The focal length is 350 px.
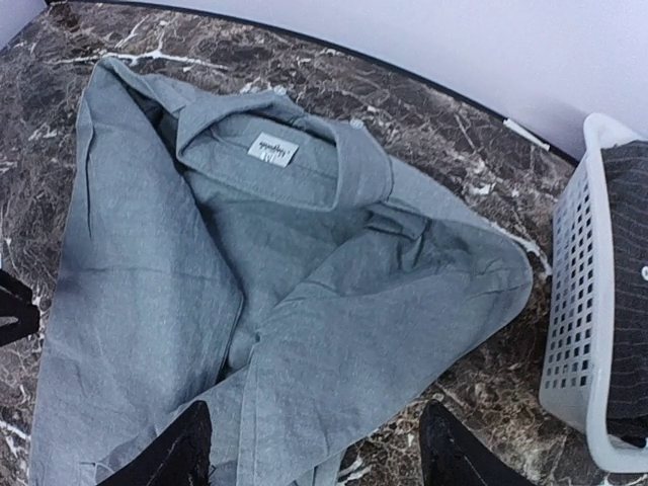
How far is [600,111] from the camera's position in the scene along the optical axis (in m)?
0.269

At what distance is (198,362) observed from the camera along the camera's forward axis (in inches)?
8.05

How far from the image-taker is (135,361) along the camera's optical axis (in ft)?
0.685

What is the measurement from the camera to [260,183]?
239mm

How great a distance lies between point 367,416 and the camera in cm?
17.7

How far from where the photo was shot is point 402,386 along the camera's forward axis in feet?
0.634

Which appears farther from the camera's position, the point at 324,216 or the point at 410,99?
the point at 410,99

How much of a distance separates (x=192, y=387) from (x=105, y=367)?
0.079m

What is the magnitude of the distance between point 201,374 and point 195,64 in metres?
0.307

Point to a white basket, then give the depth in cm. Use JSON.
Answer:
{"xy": [572, 304], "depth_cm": 20.4}

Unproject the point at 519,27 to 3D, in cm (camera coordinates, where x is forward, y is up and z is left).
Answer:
(24.9, 20.8, -19.8)

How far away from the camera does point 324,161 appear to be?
0.250 meters

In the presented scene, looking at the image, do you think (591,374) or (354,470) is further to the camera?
(354,470)

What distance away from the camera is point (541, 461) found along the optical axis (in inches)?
8.17

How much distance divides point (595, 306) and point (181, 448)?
21.3cm

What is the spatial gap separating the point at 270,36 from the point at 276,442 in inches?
15.25

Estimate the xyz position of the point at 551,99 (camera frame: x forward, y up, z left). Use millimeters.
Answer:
(297, 158, -259)

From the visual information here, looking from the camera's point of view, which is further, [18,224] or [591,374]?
[18,224]

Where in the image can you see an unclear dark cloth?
(626, 253)
